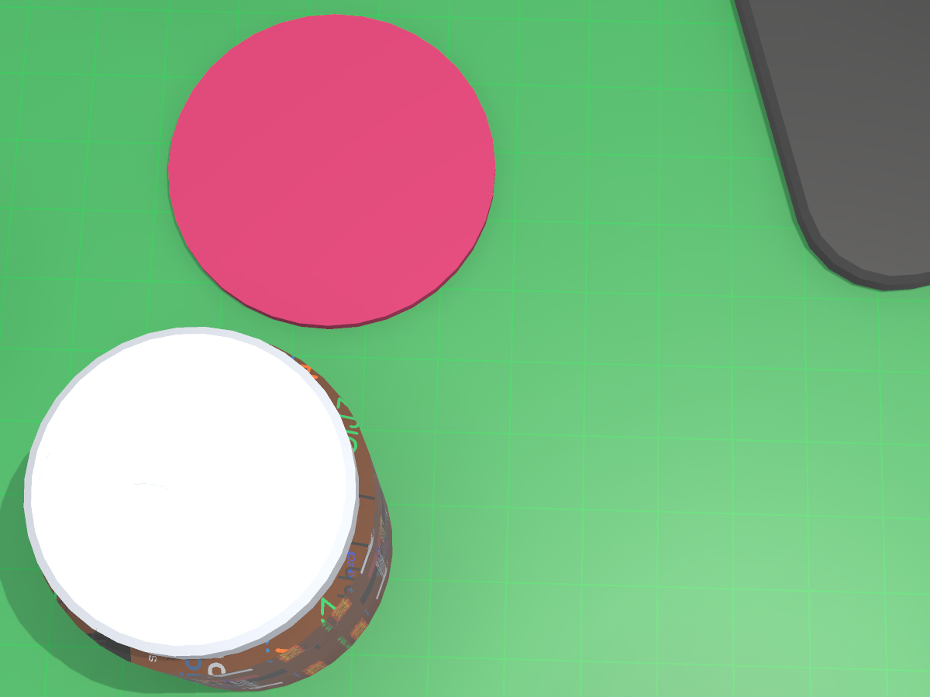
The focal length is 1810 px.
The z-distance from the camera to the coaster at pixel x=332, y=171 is 50.0 centimeters.
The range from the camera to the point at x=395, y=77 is 50.6 centimeters.
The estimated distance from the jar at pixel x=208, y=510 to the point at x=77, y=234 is 15.3 centimeters.
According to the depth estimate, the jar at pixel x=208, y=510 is 37.2 centimeters from the camera.
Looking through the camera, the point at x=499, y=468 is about 48.5 centimeters away.
